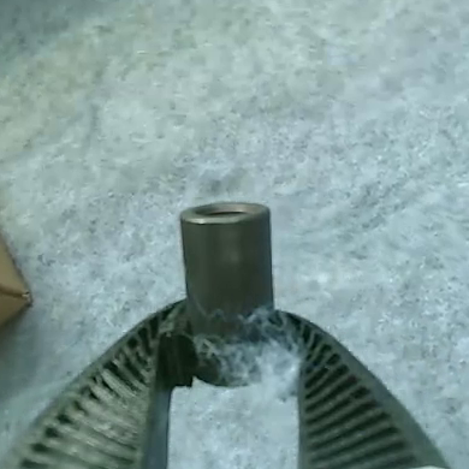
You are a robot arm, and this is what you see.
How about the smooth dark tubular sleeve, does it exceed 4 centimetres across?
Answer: no
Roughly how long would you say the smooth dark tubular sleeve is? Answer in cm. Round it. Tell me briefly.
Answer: Judging from the image, the smooth dark tubular sleeve is about 3 centimetres long.
